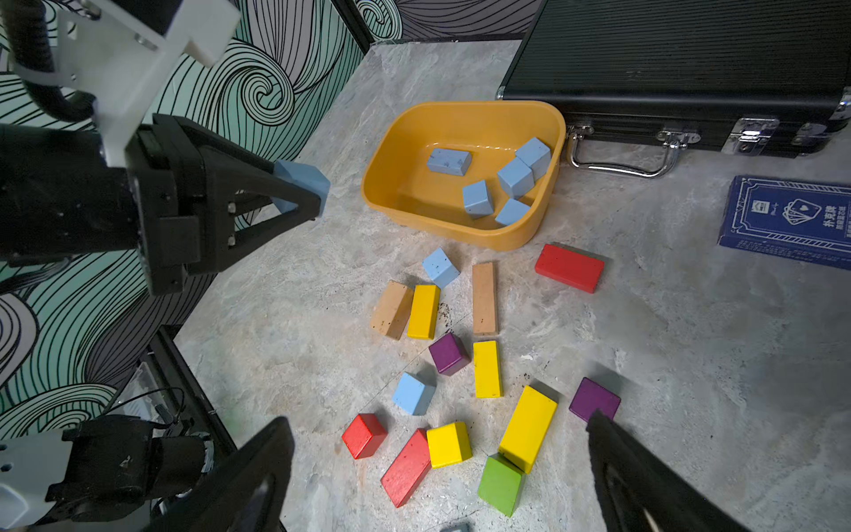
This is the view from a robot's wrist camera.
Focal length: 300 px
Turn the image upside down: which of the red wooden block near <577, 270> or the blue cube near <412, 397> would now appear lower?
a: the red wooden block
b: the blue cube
a: the red wooden block
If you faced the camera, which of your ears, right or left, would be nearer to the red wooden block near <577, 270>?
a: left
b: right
a: left
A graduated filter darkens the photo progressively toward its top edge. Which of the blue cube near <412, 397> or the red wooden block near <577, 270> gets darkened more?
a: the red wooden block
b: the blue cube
a: the red wooden block
